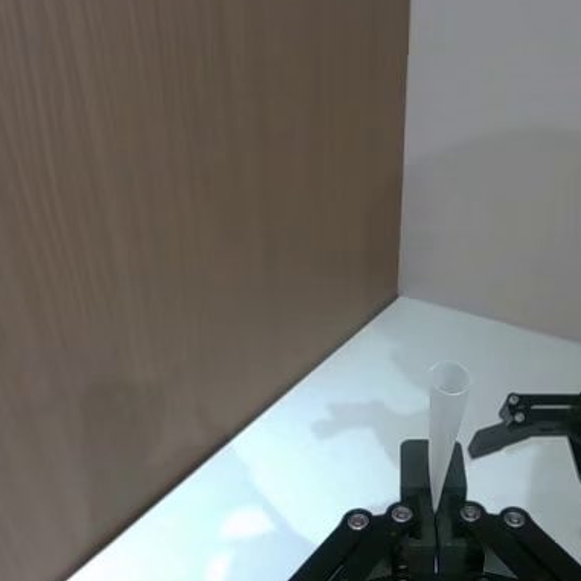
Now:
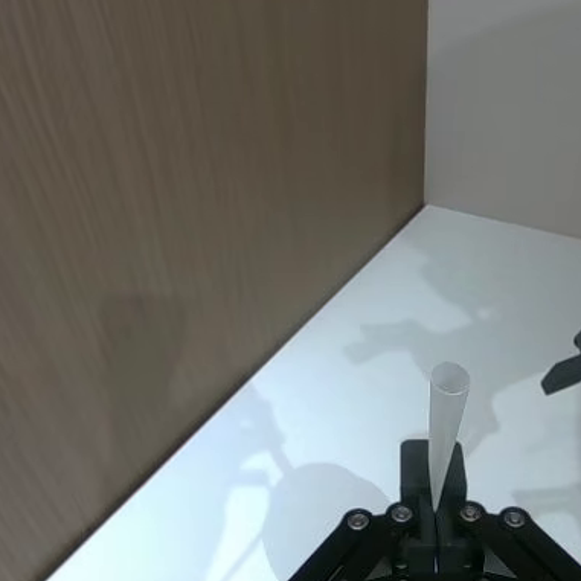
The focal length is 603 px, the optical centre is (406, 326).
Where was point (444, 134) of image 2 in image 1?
[417, 233]
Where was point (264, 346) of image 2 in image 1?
[236, 420]
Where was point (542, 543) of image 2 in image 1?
on the gripper
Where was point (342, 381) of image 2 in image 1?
[307, 456]
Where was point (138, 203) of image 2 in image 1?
[129, 283]
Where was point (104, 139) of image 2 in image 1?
[105, 227]
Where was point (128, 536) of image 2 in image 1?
out of view
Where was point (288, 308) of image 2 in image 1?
[262, 385]
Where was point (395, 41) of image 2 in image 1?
[373, 151]
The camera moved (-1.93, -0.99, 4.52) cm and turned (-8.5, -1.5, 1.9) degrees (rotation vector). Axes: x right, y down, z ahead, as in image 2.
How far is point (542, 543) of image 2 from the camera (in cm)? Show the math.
In image 1: it moves with the camera, so can't triangulate
Estimated depth ≈ 15.3 cm
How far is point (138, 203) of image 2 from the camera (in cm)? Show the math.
In image 1: (129, 283)
Lens distortion: small
Corrected for the turn = (129, 283) rotated by (8.5, 1.5, -1.9) degrees = (140, 202)
Parallax in x = 140 − 138 = 2 px, too small to triangulate
Estimated depth ≈ 38.2 cm
